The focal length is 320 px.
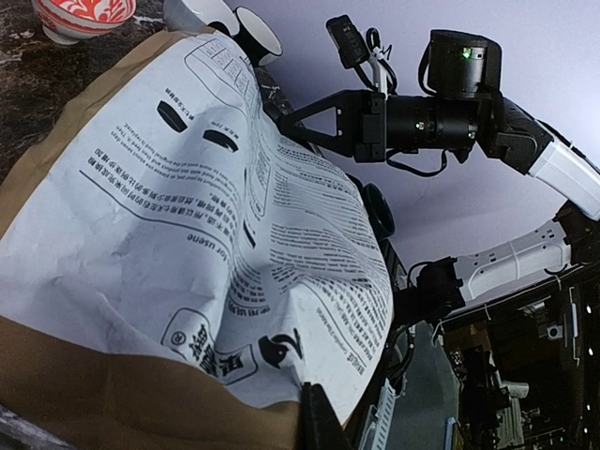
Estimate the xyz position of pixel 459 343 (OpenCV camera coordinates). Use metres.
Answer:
(2.084, 1.458, 3.452)

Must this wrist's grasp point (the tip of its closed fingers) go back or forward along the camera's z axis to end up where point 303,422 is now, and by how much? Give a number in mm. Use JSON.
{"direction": "back", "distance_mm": 22}

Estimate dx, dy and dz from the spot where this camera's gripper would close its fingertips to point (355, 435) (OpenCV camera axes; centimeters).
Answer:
(7.9, 21.2, 25.3)

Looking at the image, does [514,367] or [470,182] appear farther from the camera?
[514,367]

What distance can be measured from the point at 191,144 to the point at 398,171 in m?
0.570

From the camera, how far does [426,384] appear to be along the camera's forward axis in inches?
23.32

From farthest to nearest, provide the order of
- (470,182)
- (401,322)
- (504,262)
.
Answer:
(470,182) → (401,322) → (504,262)

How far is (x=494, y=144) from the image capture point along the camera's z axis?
27.0 cm

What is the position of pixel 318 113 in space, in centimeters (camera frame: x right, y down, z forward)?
(2.7, -11.7, 32.1)

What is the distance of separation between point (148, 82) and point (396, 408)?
54.0 cm

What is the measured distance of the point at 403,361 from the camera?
532 millimetres

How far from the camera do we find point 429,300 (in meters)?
0.475

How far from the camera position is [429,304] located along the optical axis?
1.565 ft

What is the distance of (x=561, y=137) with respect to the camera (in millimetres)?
274

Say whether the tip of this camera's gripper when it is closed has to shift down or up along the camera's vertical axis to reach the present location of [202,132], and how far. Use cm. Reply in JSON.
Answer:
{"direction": "up", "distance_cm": 10.7}

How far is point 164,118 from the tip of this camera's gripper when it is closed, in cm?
14.3

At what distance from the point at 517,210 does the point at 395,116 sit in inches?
19.74

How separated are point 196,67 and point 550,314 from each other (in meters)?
0.933

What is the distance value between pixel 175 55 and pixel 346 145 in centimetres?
19.0

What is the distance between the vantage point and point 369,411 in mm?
391

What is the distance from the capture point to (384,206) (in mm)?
518

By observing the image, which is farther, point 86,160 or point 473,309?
point 473,309

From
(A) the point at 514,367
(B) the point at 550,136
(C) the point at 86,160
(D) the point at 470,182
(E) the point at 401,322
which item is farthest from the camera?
(A) the point at 514,367

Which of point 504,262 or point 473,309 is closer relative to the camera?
point 504,262

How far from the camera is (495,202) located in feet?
1.974

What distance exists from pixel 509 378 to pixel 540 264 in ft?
14.520

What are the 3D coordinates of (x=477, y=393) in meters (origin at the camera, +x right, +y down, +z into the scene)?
(1.972, 1.775, 2.713)
